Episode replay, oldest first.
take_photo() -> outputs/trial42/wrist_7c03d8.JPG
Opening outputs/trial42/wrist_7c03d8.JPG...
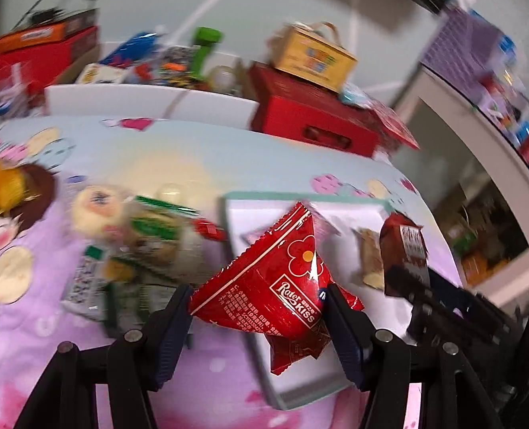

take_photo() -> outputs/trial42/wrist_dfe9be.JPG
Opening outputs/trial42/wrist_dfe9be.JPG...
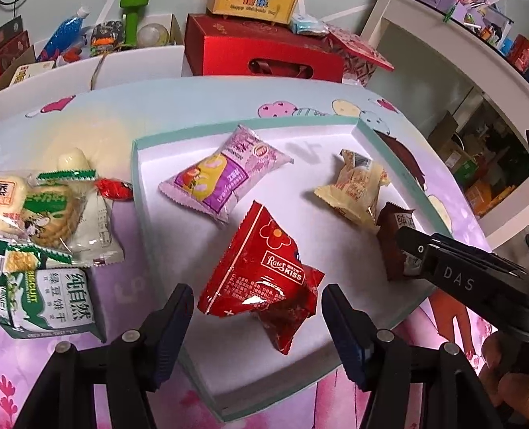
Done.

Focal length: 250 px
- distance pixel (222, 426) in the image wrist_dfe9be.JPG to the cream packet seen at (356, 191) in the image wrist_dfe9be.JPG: 216 millimeters
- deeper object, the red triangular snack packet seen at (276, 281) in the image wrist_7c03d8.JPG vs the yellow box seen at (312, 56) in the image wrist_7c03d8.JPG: The yellow box
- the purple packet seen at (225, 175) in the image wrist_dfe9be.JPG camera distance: 182 millimeters
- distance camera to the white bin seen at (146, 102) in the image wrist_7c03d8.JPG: 359 millimeters
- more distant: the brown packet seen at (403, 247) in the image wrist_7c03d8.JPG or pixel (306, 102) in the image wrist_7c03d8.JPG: Pixel (306, 102) in the image wrist_7c03d8.JPG
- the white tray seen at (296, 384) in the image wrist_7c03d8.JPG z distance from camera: 191 millimeters
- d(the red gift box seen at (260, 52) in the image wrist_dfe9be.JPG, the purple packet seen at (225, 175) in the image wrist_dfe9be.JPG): 364 millimeters
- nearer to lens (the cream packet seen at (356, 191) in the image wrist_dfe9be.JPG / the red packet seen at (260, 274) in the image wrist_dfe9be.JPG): The red packet
